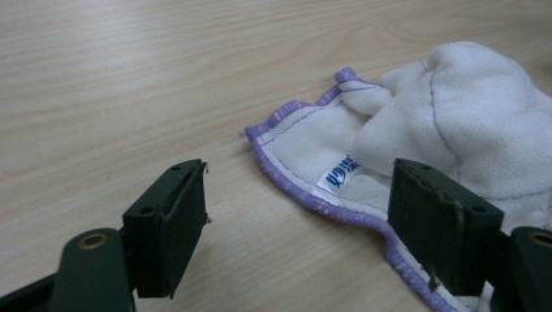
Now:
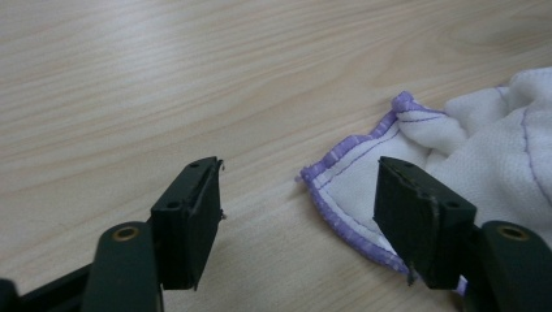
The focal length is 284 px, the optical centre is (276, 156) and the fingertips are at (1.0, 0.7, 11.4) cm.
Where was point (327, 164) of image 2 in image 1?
[271, 124]
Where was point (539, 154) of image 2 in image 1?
[441, 106]
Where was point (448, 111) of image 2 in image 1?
[382, 82]
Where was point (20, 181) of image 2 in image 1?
out of view
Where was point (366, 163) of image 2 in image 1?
[306, 124]
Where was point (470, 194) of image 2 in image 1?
[389, 144]
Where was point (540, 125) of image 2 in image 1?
[443, 83]
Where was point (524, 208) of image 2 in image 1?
[430, 153]
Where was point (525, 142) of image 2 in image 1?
[431, 97]
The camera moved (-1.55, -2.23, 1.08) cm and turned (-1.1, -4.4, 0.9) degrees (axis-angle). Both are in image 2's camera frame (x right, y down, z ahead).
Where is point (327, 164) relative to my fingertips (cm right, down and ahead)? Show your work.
In image 1: (271, 124)
Lens distortion: small
With the camera's turn undone = (271, 124) rotated by (1.1, 4.4, -0.9) degrees = (292, 118)
Shift in y = 118 - 164 = -46 px
Pixels from centre = 118 - 156 = -38 px
Depth = (focal length × move down - pixels from centre × move ahead) / shift = (284 × (-2.23) - (-38) × 1.08) / (-46) = (-633.32 - (-41.04)) / (-46) = -592.28 / (-46) = 12.9 cm
Right of the camera = (x - centre x) × depth / focal length = (327 - 276) × 12.9 / 284 = 2.3 cm
Down from the camera = (y - centre y) × depth / focal length = (164 - 156) × 12.9 / 284 = 0.4 cm
Offset = (right, down, depth) - fingertips = (2.3, 0.4, 12.9) - (1.0, 0.7, 11.4) = (1.3, -0.3, 1.5) cm
Between the fingers? no
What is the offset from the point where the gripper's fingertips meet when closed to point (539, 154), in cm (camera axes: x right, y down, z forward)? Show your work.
In image 1: (441, 106)
Lens distortion: small
With the camera's turn undone = (441, 106) rotated by (1.1, 4.4, -0.9) degrees = (471, 95)
Shift in x = 471 - 539 = -68 px
Pixels from centre = 471 - 276 = 195 px
Depth = (focal length × move right - pixels from centre × move ahead) / shift = (284 × (-1.55) - 195 × 1.08) / (-68) = (-440.2 - 210.6) / (-68) = -650.8 / (-68) = 9.6 cm
Right of the camera = (x - centre x) × depth / focal length = (539 - 276) × 9.6 / 284 = 8.9 cm
Down from the camera = (y - centre y) × depth / focal length = (154 - 156) × 9.6 / 284 = -0.1 cm
Offset = (right, down, depth) - fingertips = (8.9, -0.1, 9.6) - (1.0, 0.7, 11.4) = (7.9, -0.8, -1.8) cm
Between the fingers? no
